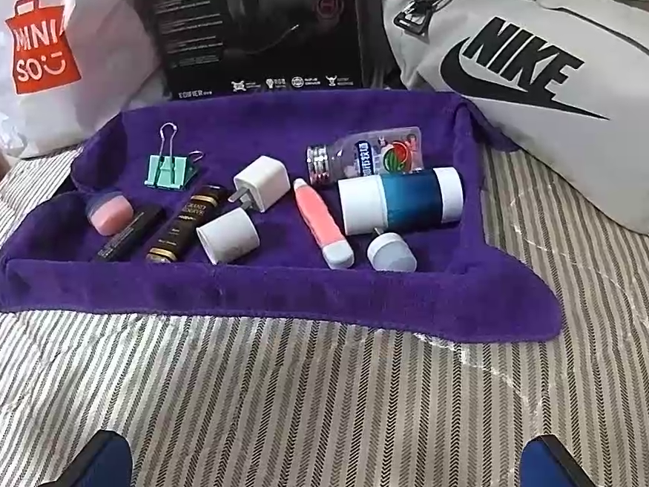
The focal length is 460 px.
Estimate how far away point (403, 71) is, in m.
0.384
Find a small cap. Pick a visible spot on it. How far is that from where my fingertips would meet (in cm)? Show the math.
Where the fingertips would meet: pixel (331, 430), depth: about 12.9 cm
Small cap: pixel (228, 237), depth: about 27.4 cm
Ahead = object depth - fingertip depth = 27.4 - 12.9 = 14.5 cm
Right of the fingertips: about -6.2 cm
Down from the fingertips: about -7.8 cm
Distance = sqrt(ahead^2 + right^2 + down^2) = sqrt(14.5^2 + (-6.2)^2 + (-7.8)^2) = 17.6 cm
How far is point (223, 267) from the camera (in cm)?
24.4
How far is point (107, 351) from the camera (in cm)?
26.7
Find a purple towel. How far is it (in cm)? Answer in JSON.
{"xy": [467, 290], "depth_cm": 21.7}
